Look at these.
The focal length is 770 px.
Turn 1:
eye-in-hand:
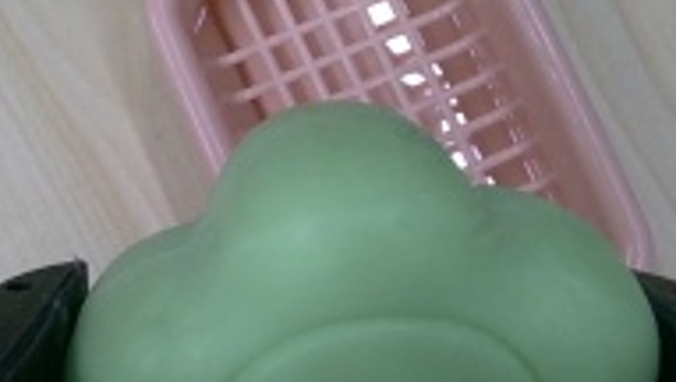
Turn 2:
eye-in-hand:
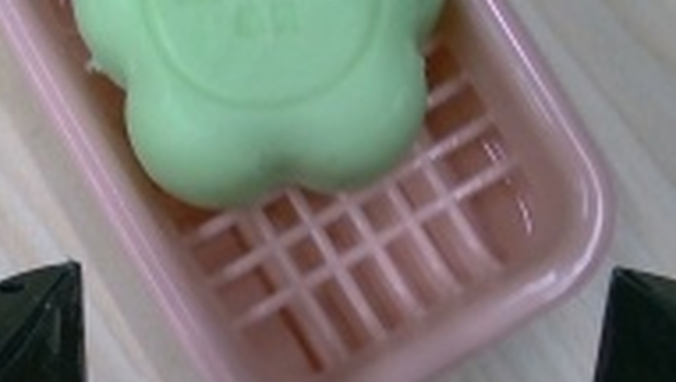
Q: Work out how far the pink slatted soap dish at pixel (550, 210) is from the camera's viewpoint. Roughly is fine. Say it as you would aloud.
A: Fifteen centimetres.
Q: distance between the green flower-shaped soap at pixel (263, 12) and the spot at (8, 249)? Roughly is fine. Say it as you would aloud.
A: Nine centimetres.
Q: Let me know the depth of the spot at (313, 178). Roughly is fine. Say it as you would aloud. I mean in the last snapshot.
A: Thirteen centimetres.
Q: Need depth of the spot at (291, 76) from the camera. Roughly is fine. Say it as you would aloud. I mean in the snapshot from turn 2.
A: Twelve centimetres.
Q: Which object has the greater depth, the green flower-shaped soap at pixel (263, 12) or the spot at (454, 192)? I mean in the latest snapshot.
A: The spot at (454, 192).
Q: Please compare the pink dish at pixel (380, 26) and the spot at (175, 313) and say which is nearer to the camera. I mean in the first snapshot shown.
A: The spot at (175, 313).
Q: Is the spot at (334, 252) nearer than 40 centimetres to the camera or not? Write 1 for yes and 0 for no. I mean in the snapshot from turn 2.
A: 1
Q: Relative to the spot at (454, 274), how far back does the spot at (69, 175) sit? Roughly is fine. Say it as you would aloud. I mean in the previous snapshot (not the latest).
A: Thirteen centimetres.
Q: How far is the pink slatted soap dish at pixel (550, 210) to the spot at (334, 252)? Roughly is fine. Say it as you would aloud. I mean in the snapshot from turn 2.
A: Four centimetres.
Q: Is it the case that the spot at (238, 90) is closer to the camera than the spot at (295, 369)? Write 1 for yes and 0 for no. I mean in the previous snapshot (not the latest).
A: 0
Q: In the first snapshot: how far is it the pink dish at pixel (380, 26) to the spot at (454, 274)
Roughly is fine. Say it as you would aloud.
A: Fourteen centimetres.
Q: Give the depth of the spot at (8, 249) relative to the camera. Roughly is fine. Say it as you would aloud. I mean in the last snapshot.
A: Seventeen centimetres.
